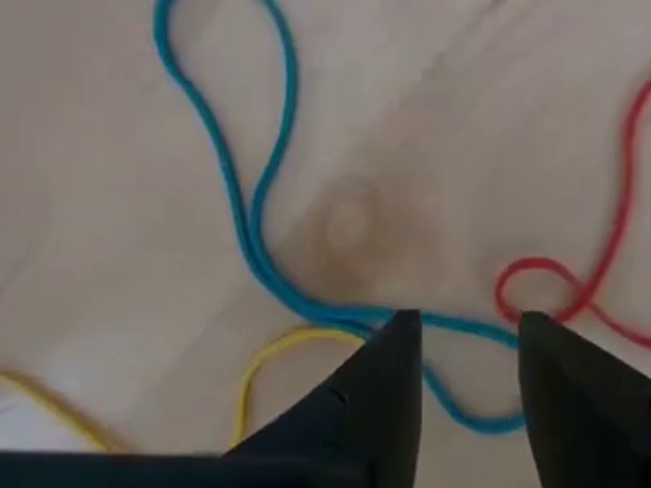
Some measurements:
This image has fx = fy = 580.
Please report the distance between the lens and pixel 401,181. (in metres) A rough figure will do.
About 0.14 m

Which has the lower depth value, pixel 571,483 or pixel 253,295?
Pixel 571,483

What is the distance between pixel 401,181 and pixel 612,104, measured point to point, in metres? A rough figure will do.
About 0.05 m

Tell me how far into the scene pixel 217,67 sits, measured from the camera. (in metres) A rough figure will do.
About 0.14 m

